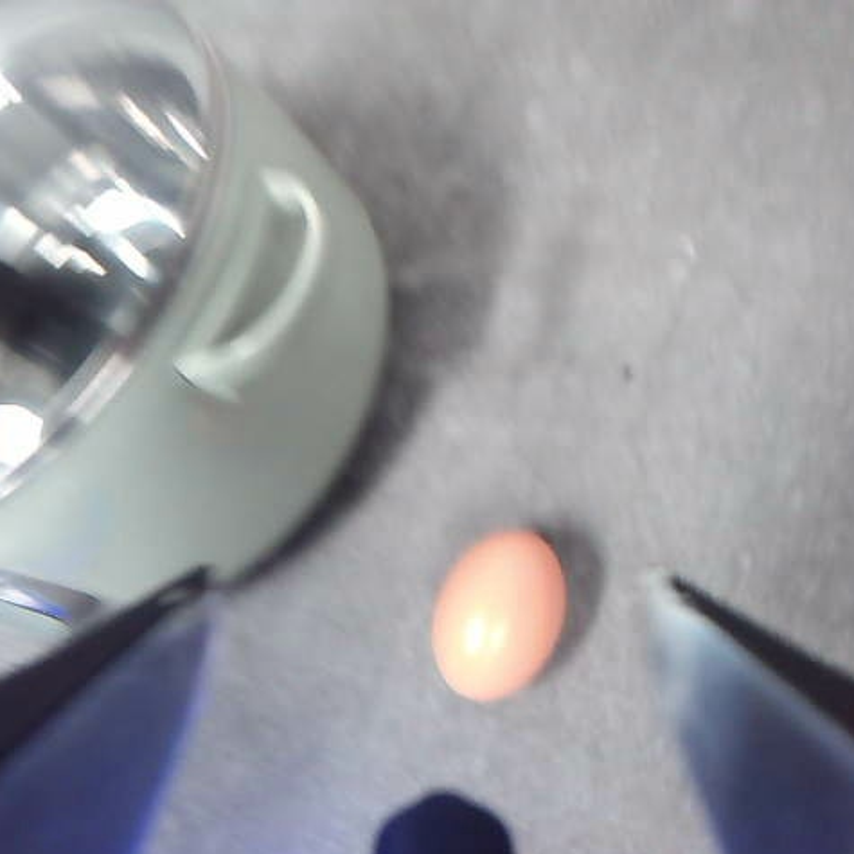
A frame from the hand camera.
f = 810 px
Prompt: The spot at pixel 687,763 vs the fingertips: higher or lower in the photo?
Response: Lower

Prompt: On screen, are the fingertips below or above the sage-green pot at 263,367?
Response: Below

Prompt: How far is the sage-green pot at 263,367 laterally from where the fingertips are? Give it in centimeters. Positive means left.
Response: +5.4

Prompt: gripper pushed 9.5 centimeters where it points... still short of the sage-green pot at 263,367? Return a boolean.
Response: True

